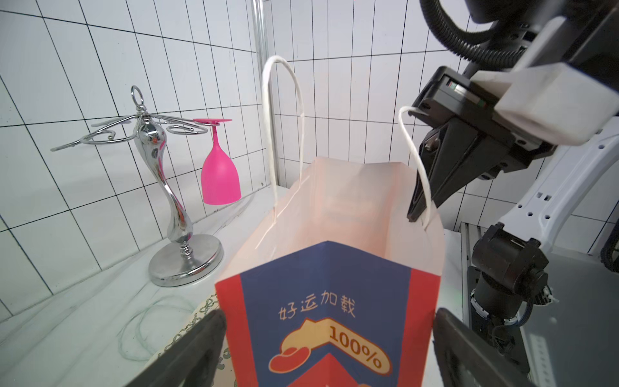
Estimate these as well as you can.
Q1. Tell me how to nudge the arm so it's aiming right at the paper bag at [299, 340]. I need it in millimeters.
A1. Left: 10mm, then down: 13mm

